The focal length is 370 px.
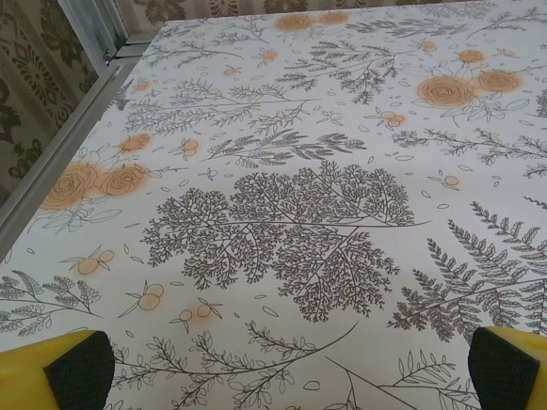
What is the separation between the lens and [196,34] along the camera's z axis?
1.274 ft

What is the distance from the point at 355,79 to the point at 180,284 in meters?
0.211

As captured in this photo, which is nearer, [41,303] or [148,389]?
[148,389]

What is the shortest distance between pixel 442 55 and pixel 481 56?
3.0 centimetres

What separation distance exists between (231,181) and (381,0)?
0.285 meters

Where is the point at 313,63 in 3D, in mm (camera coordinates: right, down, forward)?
(35, -124, 321)

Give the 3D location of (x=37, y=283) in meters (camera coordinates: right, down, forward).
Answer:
(-0.133, 0.044, 0.208)

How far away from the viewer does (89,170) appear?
266mm

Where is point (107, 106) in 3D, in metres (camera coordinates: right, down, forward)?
(-0.142, -0.084, 0.318)

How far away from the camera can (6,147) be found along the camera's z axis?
0.325 metres

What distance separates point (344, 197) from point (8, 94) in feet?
1.016

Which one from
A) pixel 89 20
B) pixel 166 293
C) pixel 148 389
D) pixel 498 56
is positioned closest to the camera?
pixel 148 389

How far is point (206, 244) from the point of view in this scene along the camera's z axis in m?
0.209

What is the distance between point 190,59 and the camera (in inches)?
13.91

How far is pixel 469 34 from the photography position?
1.047 feet

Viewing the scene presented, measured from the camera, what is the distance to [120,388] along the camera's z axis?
163 mm

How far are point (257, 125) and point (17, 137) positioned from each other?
228 mm

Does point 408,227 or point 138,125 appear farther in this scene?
point 138,125

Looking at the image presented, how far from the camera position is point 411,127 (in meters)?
0.250

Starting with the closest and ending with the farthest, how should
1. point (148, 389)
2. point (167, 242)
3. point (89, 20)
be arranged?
point (148, 389) → point (167, 242) → point (89, 20)

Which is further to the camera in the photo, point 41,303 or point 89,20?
point 89,20

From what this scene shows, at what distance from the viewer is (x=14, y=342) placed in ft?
0.608

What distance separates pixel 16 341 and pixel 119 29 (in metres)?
0.371
